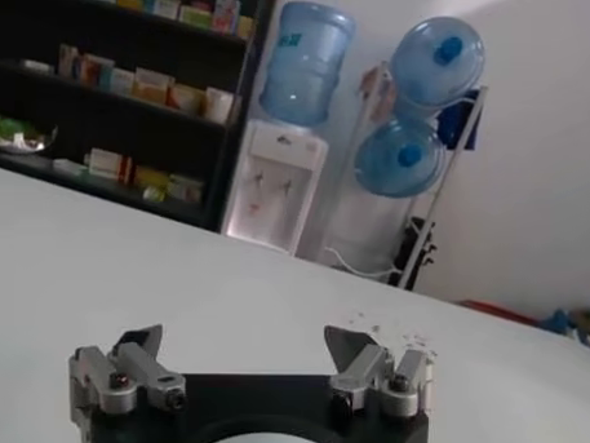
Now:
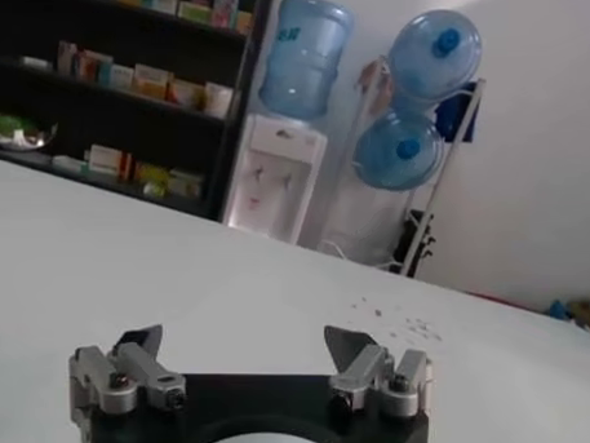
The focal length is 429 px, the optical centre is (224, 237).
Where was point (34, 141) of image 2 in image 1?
[34, 144]
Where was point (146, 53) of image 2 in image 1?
[147, 57]
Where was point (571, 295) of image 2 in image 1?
[573, 304]
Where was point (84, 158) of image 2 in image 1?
[84, 162]
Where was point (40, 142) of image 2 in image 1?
[40, 146]
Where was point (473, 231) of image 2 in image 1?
[474, 239]
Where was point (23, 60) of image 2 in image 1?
[25, 63]
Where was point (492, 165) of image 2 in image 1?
[494, 173]
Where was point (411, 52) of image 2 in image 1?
[413, 59]
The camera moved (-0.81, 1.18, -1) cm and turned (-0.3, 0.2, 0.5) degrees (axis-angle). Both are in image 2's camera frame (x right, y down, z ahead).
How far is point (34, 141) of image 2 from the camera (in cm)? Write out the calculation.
In image 1: (34, 144)
Lens distortion: small
Corrected for the turn = (34, 144) rotated by (0.3, -0.2, -0.5) degrees = (31, 143)
Shift in x = 31 - 34 = -3 px, too small to triangulate
Depth by eye ≈ 186.4 cm
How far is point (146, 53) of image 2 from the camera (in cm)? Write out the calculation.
In image 1: (147, 57)
Lens distortion: small
Corrected for the turn = (147, 57) rotated by (0.3, -0.2, -0.5) degrees = (144, 55)
Shift in x = 144 - 146 = -2 px, too small to triangulate
Depth by eye ≈ 180.6 cm
